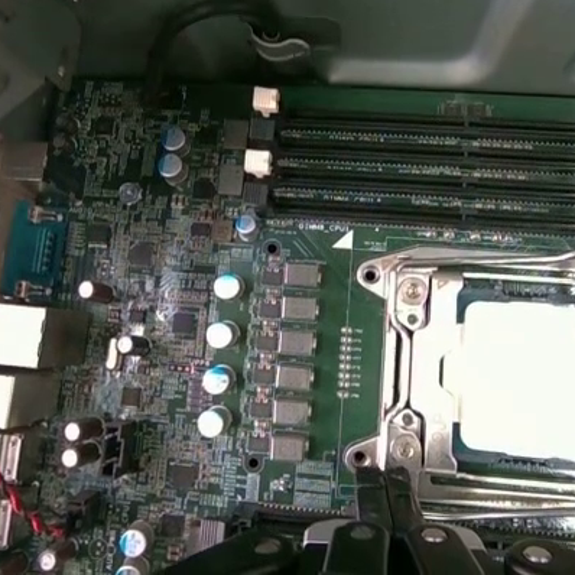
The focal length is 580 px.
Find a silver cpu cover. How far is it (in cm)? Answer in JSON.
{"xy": [528, 405], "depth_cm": 16.4}
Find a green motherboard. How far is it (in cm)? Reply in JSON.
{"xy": [162, 243], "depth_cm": 19.0}
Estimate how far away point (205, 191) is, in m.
0.19
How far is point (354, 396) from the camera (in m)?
0.18
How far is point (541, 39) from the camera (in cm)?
16.1
